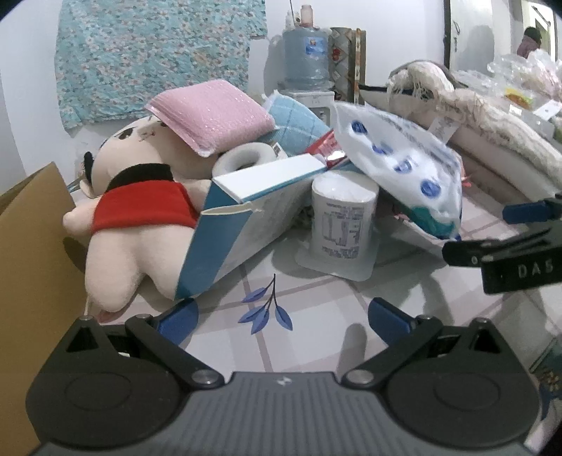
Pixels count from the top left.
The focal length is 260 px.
<question>Quick sanity check: point (437, 248) more than 5 inches out from the camera? True or false?</question>
<answer>True.</answer>
<question>Let me know the depth of point (349, 41). Answer in inches. Roughly is fine.</question>
<answer>48</answer>
<question>What's the range from the camera to the red shirt in inches? Roughly is fine.</question>
<answer>6</answer>
<question>Find a blue cloth. Give the pixel, then the depth in inches.</question>
<answer>(299, 123), 10 inches</answer>
